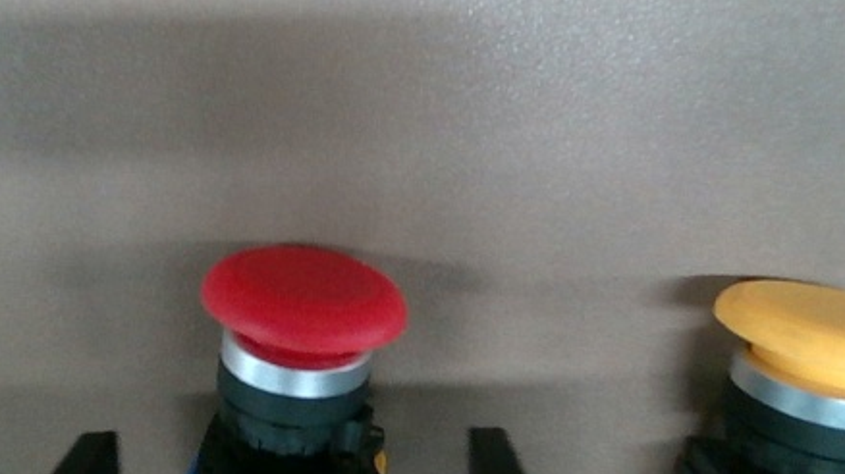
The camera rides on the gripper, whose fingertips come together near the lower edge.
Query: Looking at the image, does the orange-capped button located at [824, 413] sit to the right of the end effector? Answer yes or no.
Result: yes
